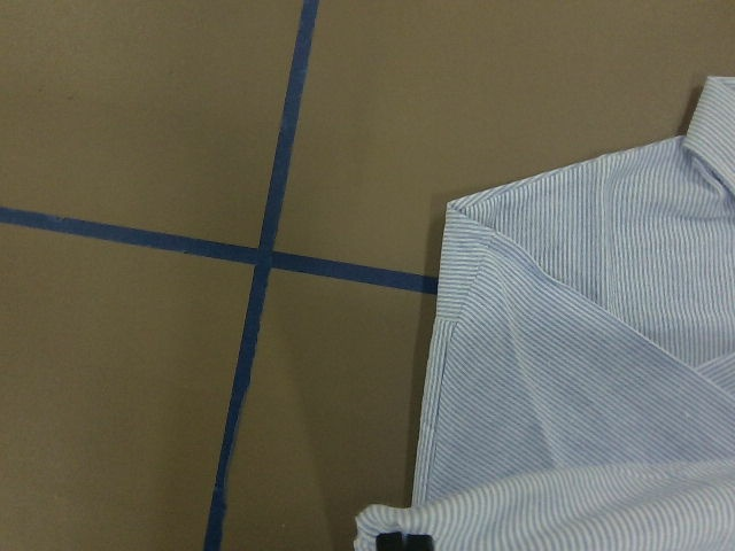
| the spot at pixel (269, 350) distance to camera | 12.4 inches |
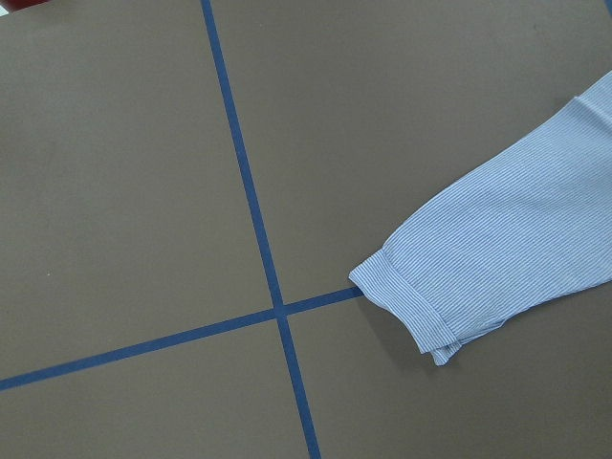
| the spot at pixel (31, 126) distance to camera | 18.8 inches |
